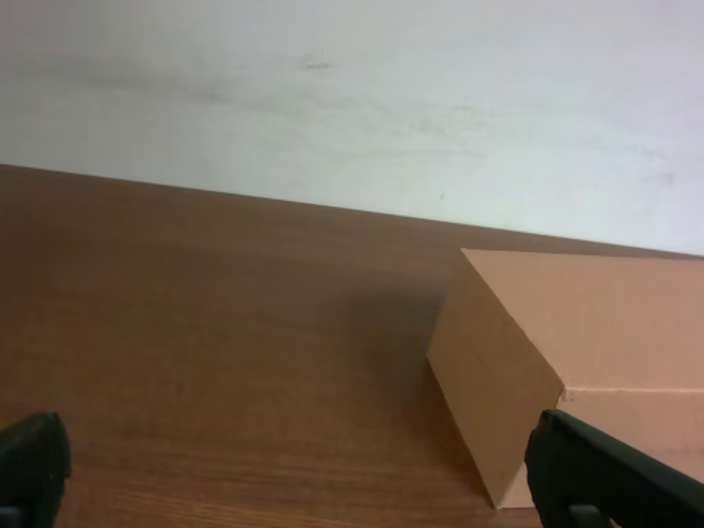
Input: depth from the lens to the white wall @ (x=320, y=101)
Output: Approximately 56.6 cm.
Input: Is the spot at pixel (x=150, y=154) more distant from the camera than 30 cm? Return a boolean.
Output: True
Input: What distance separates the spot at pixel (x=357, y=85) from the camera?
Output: Approximately 55.8 cm.
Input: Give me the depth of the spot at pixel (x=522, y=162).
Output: Approximately 60.6 cm.
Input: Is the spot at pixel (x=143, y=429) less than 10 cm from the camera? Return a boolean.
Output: False
